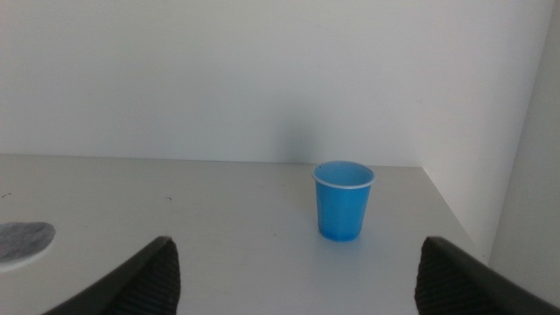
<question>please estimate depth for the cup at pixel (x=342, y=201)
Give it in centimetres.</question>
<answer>42.8 cm</answer>
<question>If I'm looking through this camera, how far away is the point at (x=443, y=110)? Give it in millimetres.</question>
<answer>620 mm</answer>
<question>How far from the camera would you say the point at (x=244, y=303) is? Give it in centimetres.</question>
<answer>36.0 cm</answer>
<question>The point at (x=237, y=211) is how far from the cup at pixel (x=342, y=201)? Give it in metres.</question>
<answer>0.152 m</answer>
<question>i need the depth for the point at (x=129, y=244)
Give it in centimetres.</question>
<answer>44.3 cm</answer>
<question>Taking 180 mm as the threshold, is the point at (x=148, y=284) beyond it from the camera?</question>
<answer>No</answer>
